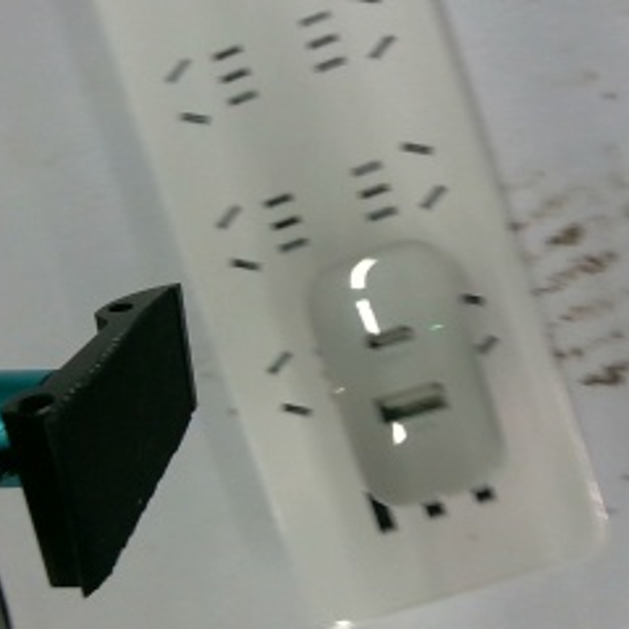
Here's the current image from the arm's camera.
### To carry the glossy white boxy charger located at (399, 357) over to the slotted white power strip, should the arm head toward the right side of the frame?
No

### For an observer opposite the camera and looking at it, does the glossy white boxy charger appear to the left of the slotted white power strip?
Yes

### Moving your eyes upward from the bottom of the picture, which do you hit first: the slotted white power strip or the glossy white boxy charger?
The glossy white boxy charger

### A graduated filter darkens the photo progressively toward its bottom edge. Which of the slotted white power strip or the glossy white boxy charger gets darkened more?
The glossy white boxy charger

